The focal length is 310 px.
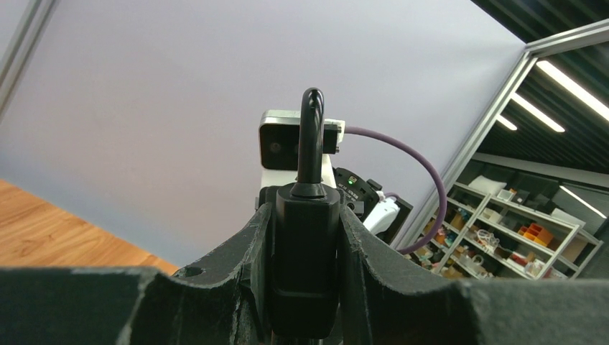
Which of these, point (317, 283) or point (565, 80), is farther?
point (565, 80)

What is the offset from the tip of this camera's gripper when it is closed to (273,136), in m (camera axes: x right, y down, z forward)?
(-0.025, -0.046, 0.078)

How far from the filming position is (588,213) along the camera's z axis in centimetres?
383.8

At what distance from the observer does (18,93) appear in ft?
2.327

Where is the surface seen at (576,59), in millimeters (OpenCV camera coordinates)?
(2142, -934, 2471)

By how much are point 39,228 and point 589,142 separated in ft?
15.709

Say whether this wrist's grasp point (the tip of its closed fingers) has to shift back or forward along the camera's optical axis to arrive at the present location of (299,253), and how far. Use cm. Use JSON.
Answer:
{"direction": "back", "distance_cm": 3.6}

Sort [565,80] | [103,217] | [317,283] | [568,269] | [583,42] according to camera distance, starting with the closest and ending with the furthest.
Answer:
[317,283]
[583,42]
[103,217]
[565,80]
[568,269]

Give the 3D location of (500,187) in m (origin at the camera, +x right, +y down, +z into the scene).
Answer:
(2.888, 0.179, 4.684)

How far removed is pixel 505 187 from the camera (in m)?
4.717

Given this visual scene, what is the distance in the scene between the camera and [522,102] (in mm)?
3529

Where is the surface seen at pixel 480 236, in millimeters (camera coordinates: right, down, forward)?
(2447, 884, 4443)

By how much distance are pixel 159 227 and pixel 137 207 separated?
7.3 centimetres

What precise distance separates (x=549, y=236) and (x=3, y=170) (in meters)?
5.021

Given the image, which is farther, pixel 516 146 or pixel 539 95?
pixel 516 146

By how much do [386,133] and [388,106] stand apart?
67 mm

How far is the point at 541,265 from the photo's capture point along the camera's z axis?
370.2 cm

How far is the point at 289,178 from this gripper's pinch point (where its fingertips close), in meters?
0.090

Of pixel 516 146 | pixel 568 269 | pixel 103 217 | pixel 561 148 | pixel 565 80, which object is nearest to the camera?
pixel 103 217

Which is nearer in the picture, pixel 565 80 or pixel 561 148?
pixel 565 80

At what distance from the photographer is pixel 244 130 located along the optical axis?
76.7 centimetres

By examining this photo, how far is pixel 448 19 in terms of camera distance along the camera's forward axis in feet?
2.489

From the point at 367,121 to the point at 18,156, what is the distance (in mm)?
848

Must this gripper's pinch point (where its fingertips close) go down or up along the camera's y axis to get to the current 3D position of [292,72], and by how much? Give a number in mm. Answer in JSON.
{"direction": "up", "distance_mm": 266}

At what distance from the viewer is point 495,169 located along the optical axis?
502.8 cm

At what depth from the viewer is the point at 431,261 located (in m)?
4.834

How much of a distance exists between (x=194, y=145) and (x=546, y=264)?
4.368 meters
